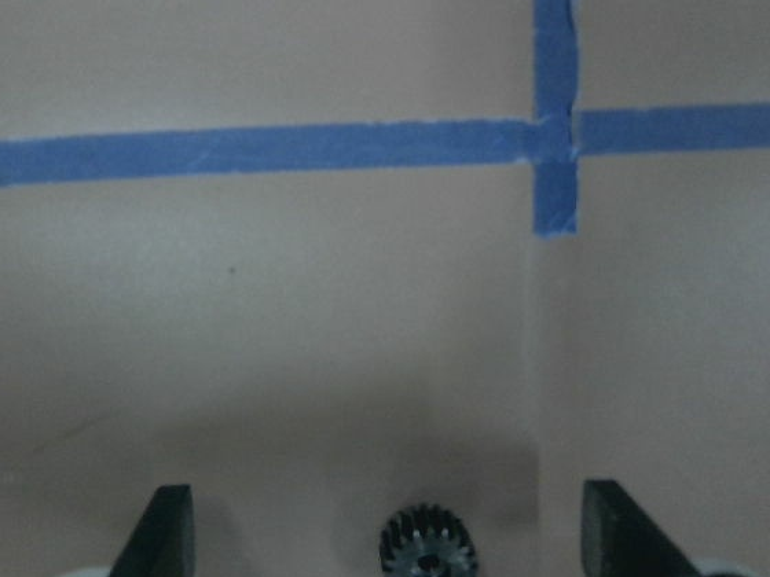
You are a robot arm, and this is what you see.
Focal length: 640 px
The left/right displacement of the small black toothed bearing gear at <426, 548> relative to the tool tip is 0.9 cm right.
